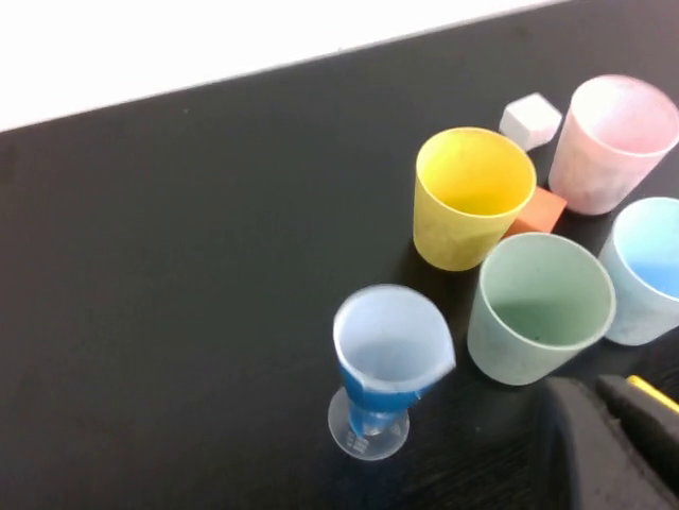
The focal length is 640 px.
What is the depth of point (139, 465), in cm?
39.9
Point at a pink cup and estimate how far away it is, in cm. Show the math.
Location: (621, 126)
Edge pixels: (570, 107), (644, 177)
Size in the image = √((644 - 570)² + (177 - 107)²) = 102 px
Physical size ≈ 7.6 cm
Distance from the camera = focal length · physical size / size in the image = 640 · 7.6 / 102 = 47.7 cm
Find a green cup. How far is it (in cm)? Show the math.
Location: (543, 307)
Edge pixels: (467, 345), (596, 259)
Size in the image = √((596 - 467)² + (345 - 259)²) = 155 px
Physical size ≈ 10.4 cm
Distance from the camera = focal length · physical size / size in the image = 640 · 10.4 / 155 = 42.9 cm
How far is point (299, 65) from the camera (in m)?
0.622
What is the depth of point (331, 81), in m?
0.613
